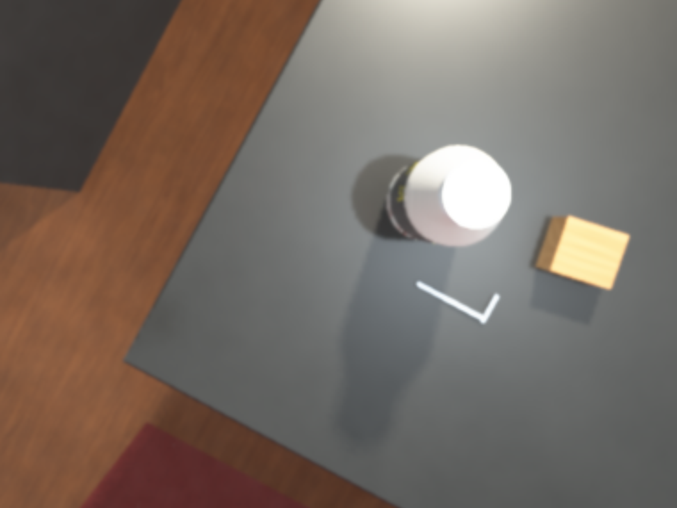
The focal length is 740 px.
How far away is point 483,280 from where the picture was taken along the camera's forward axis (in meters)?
0.478

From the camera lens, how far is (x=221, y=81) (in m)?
1.257

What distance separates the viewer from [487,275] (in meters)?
0.478

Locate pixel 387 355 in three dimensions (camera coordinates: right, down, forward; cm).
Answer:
(3.2, 6.6, 47.7)

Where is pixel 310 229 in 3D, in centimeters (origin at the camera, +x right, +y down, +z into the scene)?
(-1.7, -1.5, 47.1)

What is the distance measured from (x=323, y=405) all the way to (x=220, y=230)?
0.131 m

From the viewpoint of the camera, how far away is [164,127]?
125.6 centimetres

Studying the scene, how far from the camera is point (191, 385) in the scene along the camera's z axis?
472 mm

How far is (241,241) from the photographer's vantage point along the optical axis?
47.0cm

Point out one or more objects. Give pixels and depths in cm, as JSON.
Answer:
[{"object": "bottle", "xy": [455, 196], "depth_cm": 33.6}, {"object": "block", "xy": [581, 250], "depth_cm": 45.0}, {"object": "hex key", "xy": [460, 305], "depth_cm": 47.5}]

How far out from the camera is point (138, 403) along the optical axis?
4.184ft

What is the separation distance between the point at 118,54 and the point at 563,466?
87.9 cm

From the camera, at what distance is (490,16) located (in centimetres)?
47.1
